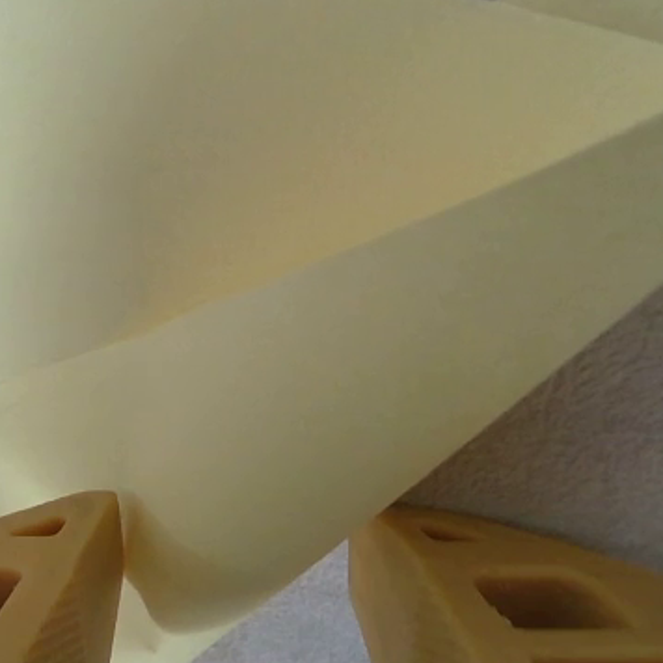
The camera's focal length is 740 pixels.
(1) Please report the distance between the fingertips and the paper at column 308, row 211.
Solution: 4.5 centimetres
